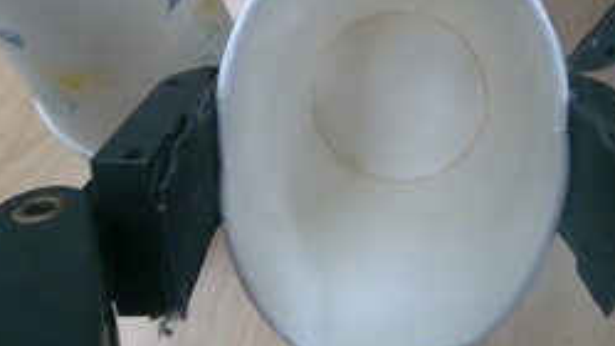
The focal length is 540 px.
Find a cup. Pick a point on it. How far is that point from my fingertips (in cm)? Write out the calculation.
Where the fingertips would meet: pixel (393, 123), depth ≈ 11.2 cm
Cup: pixel (396, 82), depth ≈ 11.5 cm
Forward = object depth − fingertip depth = 11.5 − 11.2 = 0.3 cm
Right of the fingertips ≈ 0.1 cm
Down from the fingertips ≈ -0.9 cm
Total distance = √(forward² + right² + down²) = √(0.3² + 0.1² + (-0.9)²) = 1.0 cm
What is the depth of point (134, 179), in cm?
6.9
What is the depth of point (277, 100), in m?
0.107
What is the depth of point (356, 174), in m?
0.121
